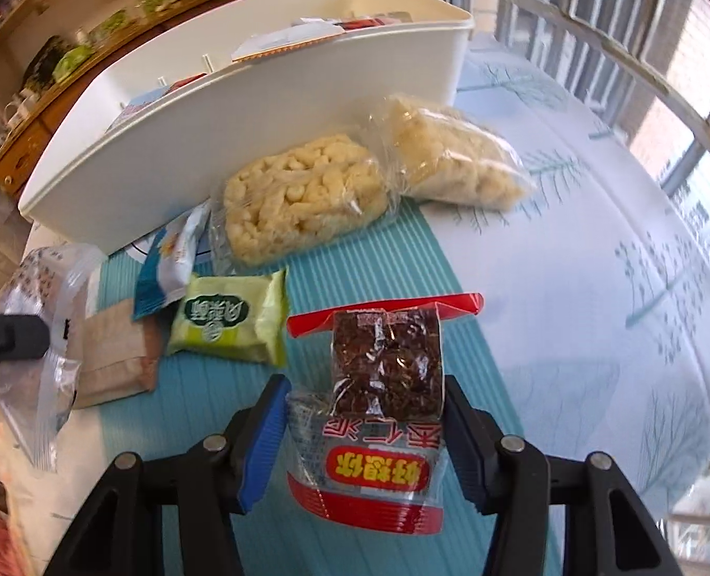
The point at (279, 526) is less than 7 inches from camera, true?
yes
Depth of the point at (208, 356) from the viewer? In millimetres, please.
Roughly 151 millimetres from the viewpoint.
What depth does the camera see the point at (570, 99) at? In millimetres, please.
It's roughly 220 millimetres from the lens.
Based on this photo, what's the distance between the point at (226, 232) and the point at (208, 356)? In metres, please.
About 0.065 metres, straight-line.
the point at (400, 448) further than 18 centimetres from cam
no
